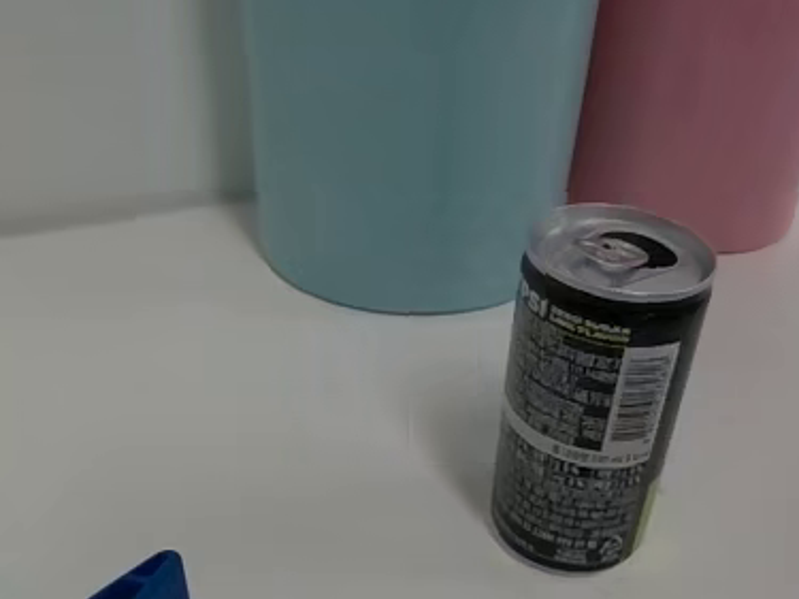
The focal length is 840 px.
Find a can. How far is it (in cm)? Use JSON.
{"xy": [606, 335], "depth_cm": 21.2}
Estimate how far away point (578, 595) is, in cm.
25.1
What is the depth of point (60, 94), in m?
0.386
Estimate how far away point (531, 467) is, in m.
0.243
